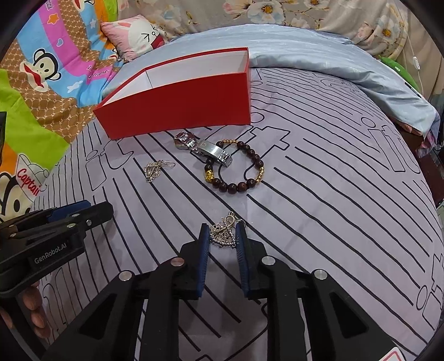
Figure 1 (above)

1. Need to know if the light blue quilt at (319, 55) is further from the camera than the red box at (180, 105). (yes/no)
yes
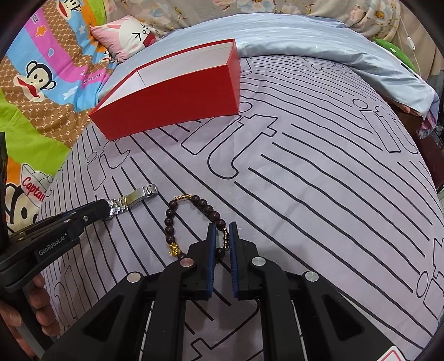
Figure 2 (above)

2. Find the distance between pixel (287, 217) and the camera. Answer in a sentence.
Pixel (287, 217) has a depth from the camera of 12.4 cm.
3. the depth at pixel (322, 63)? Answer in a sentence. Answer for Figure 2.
The distance between the lens and pixel (322, 63) is 25.0 cm.
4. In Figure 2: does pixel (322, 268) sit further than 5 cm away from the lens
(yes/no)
yes
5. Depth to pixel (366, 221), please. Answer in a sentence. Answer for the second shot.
The distance between the lens and pixel (366, 221) is 10.2 cm.
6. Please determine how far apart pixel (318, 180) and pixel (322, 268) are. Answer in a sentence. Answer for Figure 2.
Pixel (318, 180) and pixel (322, 268) are 7.3 cm apart.
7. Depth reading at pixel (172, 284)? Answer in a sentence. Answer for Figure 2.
Pixel (172, 284) sits 6.3 cm from the camera.
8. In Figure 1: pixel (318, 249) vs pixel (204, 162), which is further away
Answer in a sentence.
Between pixel (318, 249) and pixel (204, 162), the object deeper in the scene is pixel (204, 162).
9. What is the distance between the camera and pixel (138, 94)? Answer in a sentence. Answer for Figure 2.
Pixel (138, 94) sits 17.0 cm from the camera.
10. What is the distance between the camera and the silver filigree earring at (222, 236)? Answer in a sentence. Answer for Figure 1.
The estimated depth of the silver filigree earring at (222, 236) from the camera is 12.7 cm.
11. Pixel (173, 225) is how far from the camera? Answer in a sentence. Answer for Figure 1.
The z-distance from the camera to pixel (173, 225) is 13.9 cm.
